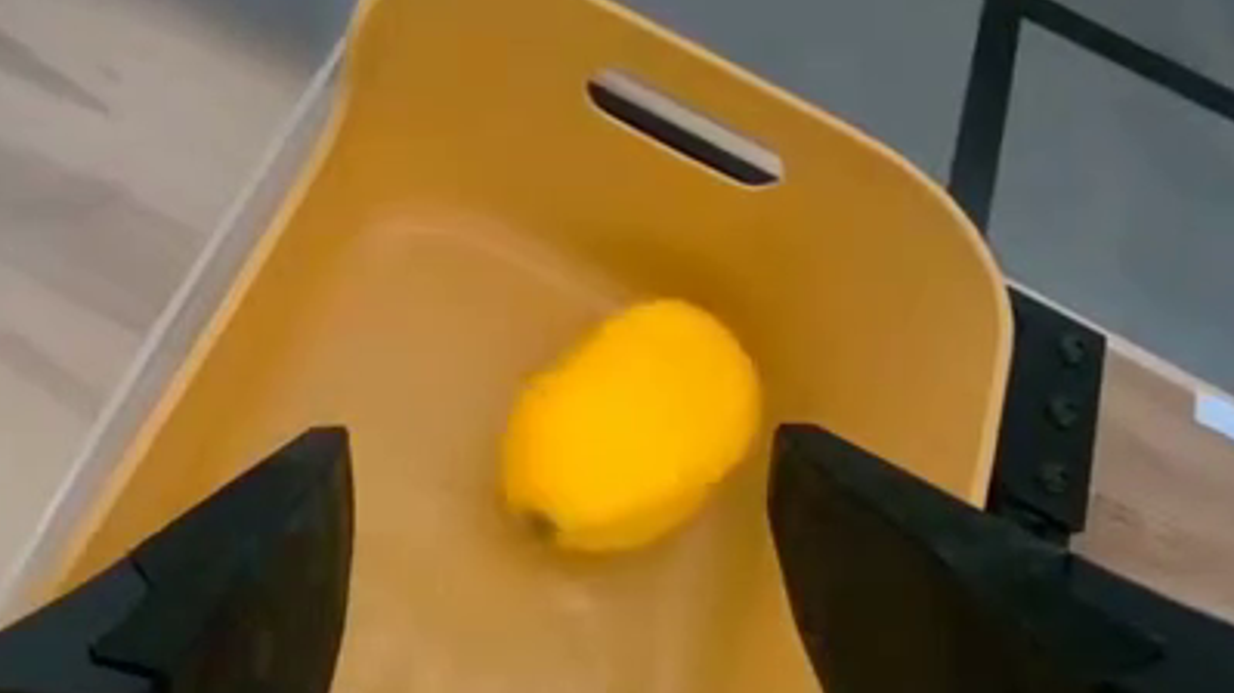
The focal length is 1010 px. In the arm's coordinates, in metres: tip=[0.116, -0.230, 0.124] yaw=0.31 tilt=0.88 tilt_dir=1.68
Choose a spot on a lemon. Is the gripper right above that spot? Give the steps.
Lemon: pixel (629, 422)
Spot straight below the gripper: (392, 653)
Error right in the image ≈ 0.042 m
Error up in the image ≈ 0.042 m
Image right, in the arm's axes = (cos(yaw), sin(yaw)) = (cos(0.31), sin(0.31)) = (0.952, 0.305)
Image up, in the arm's axes = (-sin(yaw), cos(yaw)) = (-0.305, 0.952)
Move = error right · image right + error up · image up = 0.042 · (0.952, 0.305) + 0.042 · (-0.305, 0.952) = (0.027, 0.053) m
Target = tip + move = (0.116, -0.230) + (0.027, 0.053) = (0.143, -0.177) m
Length of the move = √(0.027² + 0.053²) = 0.059 m
Lined up (within 0.02 m)? 0.059 ≥ 0.02, so no
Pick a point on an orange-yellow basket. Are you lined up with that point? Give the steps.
Orange-yellow basket: pixel (490, 109)
Spot straight below the gripper: (392, 653)
Error right in the image ≈ 0.010 m
Error up in the image ≈ 0.113 m
Image right, in the arm's axes = (cos(yaw), sin(yaw)) = (cos(0.31), sin(0.31)) = (0.952, 0.305)
Image up, in the arm's axes = (-sin(yaw), cos(yaw)) = (-0.305, 0.952)
Move = error right · image right + error up · image up = 0.010 · (0.952, 0.305) + 0.113 · (-0.305, 0.952) = (-0.025, 0.111) m
Target = tip + move = (0.116, -0.230) + (-0.025, 0.111) = (0.091, -0.119) m
Length of the move = √((-0.025)² + 0.111²) = 0.114 m
Lined up (within 0.02 m)? 0.114 ≥ 0.02, so no
